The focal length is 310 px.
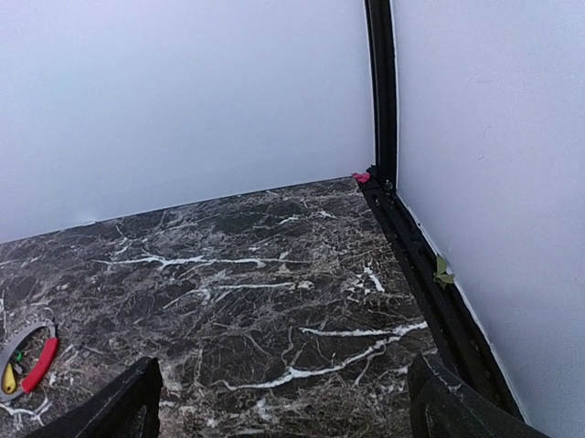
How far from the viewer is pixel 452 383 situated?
2.76 inches

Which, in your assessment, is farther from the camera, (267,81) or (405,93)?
(267,81)

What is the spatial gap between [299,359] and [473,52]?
0.314m

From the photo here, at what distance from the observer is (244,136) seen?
1.594 ft

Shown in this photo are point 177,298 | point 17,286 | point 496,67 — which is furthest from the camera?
point 17,286

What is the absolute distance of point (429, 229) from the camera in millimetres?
407

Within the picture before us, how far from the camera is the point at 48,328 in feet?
1.005

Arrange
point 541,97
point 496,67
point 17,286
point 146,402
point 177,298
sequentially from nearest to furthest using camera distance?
point 146,402
point 541,97
point 496,67
point 177,298
point 17,286

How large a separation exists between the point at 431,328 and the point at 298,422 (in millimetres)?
144

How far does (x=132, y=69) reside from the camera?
0.408 meters

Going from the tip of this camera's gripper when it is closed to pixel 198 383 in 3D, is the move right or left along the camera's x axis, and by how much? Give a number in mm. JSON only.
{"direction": "left", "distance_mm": 74}

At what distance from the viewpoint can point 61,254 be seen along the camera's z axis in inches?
17.57

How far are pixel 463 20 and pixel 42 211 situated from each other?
30.06 inches

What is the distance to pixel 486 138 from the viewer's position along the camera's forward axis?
0.778 ft

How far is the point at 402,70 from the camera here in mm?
392

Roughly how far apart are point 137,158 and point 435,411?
534mm

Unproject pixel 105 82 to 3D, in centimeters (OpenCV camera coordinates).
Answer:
(-28.5, -21.9, 41.3)

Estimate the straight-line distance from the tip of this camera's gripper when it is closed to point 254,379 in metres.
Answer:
0.169

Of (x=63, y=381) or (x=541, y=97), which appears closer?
(x=541, y=97)

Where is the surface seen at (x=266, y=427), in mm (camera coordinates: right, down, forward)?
(-13, 157, 201)

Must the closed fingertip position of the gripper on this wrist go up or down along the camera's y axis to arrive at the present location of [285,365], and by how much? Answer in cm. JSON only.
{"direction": "down", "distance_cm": 7.2}

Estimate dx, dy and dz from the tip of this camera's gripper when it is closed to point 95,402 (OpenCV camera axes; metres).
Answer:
(-0.048, -0.005, -0.033)

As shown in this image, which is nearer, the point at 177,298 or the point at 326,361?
the point at 326,361

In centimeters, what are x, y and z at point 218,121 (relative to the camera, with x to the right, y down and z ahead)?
(-10.4, -15.4, 47.0)

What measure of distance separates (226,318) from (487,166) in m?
0.292

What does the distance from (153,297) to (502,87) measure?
0.411 metres

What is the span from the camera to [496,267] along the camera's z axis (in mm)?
249
